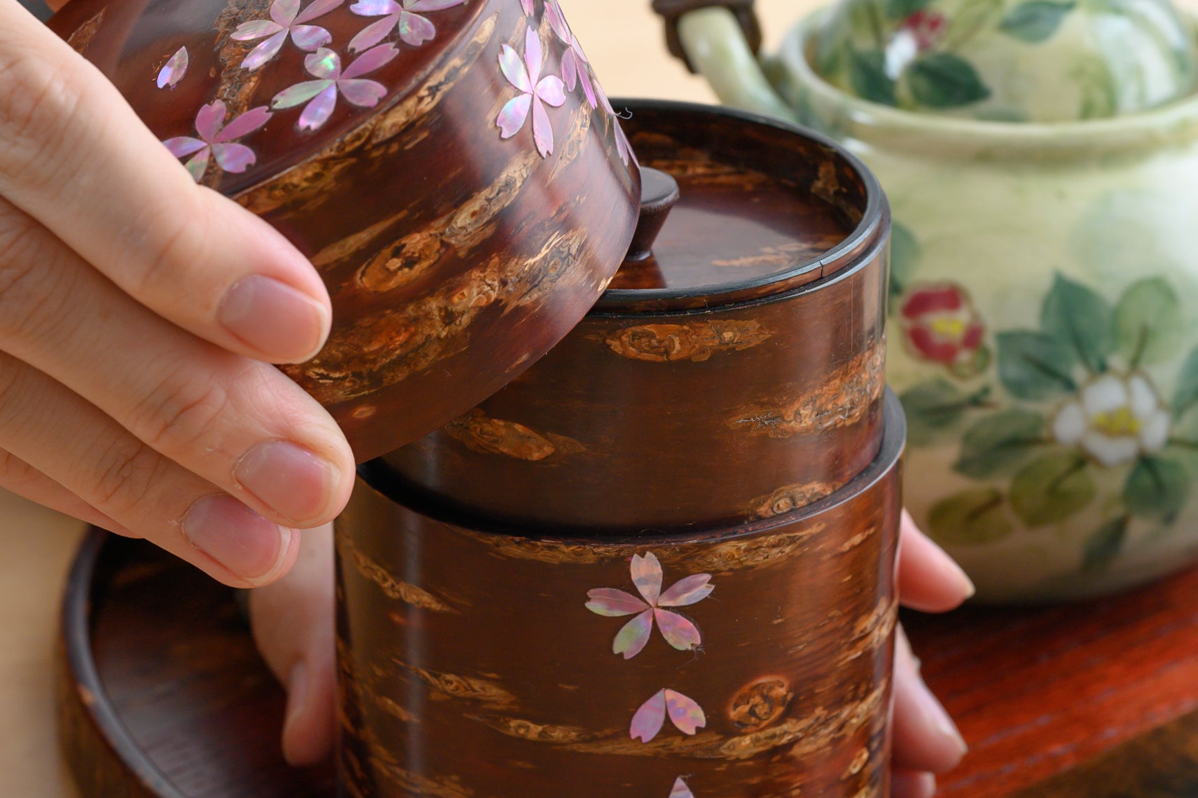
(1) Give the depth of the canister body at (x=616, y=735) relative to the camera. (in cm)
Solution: 35.7
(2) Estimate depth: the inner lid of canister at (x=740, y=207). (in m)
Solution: 0.383
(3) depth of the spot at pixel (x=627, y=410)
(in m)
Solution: 0.344
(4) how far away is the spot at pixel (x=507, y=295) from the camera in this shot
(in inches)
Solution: 13.1
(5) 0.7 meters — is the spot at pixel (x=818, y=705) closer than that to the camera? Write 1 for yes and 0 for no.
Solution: 1
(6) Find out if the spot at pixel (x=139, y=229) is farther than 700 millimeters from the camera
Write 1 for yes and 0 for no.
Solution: 0
